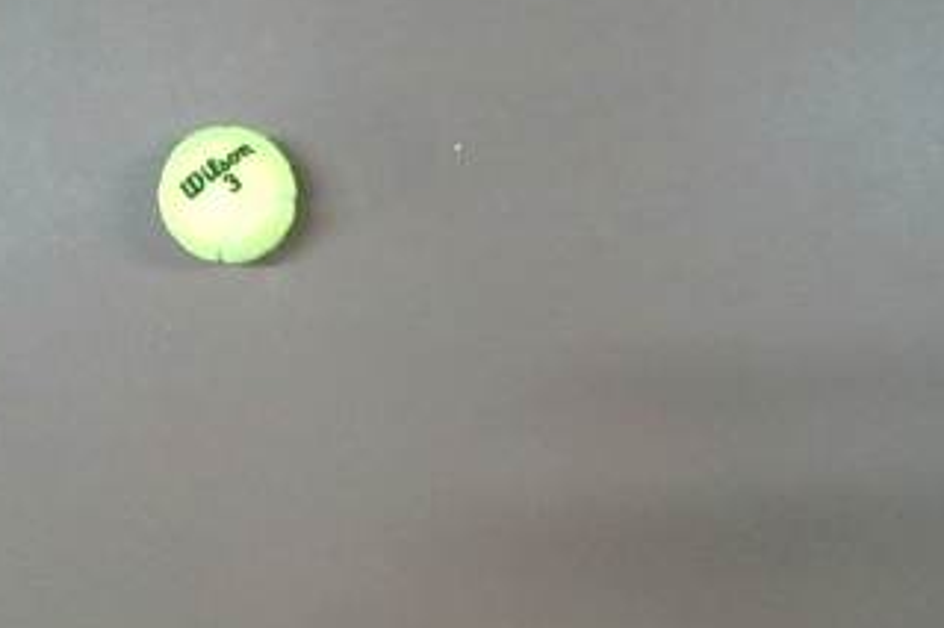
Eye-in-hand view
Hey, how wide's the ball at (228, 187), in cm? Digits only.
6.8

